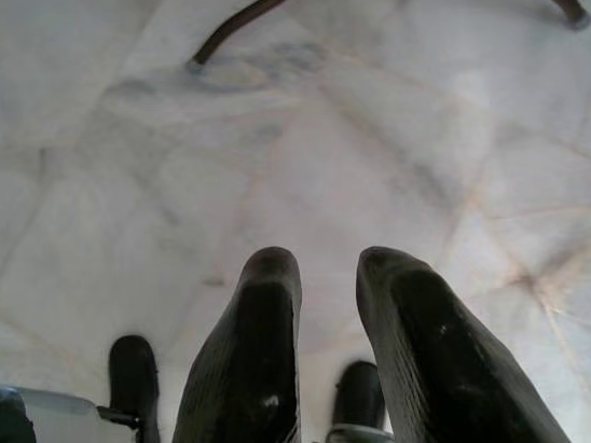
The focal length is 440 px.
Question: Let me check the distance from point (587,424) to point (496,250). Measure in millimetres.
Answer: 256

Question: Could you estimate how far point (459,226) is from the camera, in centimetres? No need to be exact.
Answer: 66

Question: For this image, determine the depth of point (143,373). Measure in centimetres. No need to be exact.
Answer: 63

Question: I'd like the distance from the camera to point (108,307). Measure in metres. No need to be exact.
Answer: 0.68

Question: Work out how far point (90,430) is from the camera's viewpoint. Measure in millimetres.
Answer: 428

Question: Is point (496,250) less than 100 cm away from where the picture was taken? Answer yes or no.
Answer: Yes.

